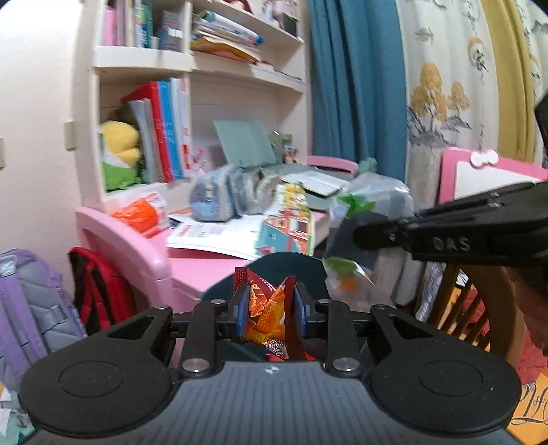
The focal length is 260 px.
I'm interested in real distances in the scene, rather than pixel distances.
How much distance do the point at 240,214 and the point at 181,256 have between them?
156 millimetres

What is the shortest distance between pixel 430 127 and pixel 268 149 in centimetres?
74.9

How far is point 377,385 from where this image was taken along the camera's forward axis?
0.050 metres

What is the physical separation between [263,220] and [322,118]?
95.5 cm

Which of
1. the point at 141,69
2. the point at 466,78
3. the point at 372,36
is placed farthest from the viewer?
the point at 372,36

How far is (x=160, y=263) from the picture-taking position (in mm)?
353

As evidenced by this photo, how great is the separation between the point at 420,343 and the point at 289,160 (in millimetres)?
1284

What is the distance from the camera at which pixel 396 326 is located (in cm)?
8.0

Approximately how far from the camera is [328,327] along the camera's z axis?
78mm

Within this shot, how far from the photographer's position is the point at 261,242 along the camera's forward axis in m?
0.462

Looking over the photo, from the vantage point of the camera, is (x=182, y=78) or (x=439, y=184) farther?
(x=439, y=184)

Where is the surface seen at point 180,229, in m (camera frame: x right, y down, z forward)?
(-0.179, 0.003, 0.483)

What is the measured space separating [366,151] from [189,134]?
0.879 meters

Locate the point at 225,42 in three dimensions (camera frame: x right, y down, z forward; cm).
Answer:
(-13.9, -56.6, 62.3)

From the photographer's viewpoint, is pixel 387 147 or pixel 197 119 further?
pixel 387 147

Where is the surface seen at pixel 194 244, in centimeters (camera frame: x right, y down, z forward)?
(-13.4, 2.8, 43.0)

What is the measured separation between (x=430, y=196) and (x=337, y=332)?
120.4 centimetres

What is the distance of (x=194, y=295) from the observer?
358 millimetres

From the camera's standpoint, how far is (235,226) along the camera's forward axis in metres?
0.495

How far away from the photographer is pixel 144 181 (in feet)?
2.076

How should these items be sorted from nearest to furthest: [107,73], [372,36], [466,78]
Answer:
1. [107,73]
2. [466,78]
3. [372,36]

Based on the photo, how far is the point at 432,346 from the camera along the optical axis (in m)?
0.060
